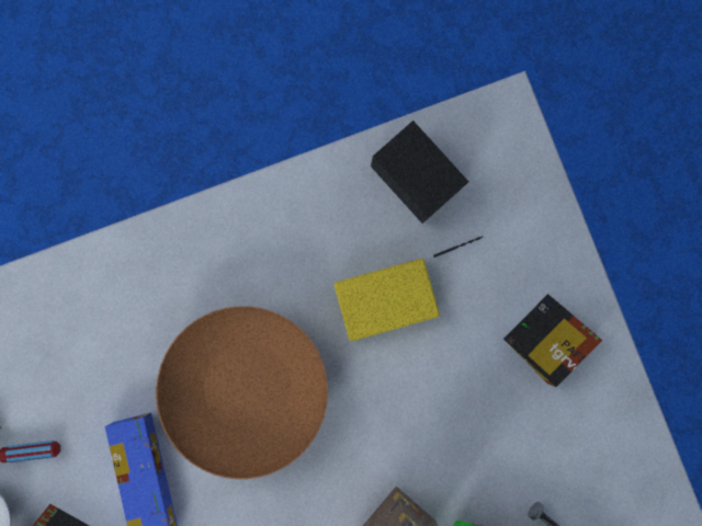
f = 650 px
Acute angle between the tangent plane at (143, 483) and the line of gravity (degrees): 90
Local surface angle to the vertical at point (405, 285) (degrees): 90
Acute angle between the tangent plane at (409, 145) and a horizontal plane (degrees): 0
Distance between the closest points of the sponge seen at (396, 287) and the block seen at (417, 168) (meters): 0.039
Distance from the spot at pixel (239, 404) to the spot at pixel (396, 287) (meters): 0.205
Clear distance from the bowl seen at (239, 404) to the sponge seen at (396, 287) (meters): 0.036
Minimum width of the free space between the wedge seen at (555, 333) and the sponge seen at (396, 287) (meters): 0.075
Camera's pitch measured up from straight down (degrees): 3
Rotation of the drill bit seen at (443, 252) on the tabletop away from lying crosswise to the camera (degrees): 22
